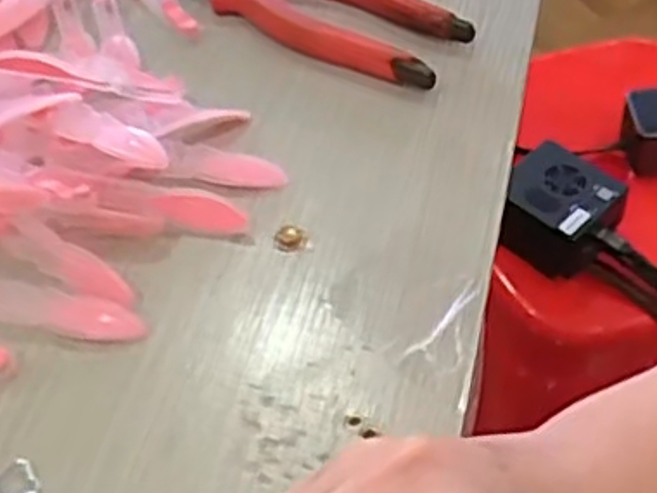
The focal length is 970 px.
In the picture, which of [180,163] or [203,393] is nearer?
[203,393]

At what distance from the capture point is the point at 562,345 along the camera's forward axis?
0.650 metres

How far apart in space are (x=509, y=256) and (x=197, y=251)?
1.148ft

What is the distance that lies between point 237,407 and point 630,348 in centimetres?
39.0

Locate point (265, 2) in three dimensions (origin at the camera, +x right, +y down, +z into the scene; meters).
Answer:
(-0.027, -0.105, 0.415)

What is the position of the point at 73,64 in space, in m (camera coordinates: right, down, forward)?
(-0.102, -0.074, 0.402)

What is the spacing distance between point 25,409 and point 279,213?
10.5 cm

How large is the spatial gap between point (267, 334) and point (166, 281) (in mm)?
43

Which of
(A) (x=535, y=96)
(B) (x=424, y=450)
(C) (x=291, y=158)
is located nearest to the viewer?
(B) (x=424, y=450)

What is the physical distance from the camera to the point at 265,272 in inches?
13.76

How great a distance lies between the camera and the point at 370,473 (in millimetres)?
225

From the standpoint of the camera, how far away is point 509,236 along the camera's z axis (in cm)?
65.9

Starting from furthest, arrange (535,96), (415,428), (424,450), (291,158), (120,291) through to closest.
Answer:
(535,96)
(291,158)
(120,291)
(415,428)
(424,450)

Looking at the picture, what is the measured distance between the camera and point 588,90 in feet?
2.647

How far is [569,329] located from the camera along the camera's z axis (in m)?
0.642

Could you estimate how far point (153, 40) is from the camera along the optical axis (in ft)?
1.417

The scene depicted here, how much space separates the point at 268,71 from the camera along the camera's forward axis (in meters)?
0.410

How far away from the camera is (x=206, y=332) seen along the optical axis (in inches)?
13.26

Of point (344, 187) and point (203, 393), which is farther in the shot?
point (344, 187)

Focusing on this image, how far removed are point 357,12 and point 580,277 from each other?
0.306 meters

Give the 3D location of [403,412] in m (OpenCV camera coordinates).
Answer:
(0.024, 0.052, 0.312)

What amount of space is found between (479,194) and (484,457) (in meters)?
0.150
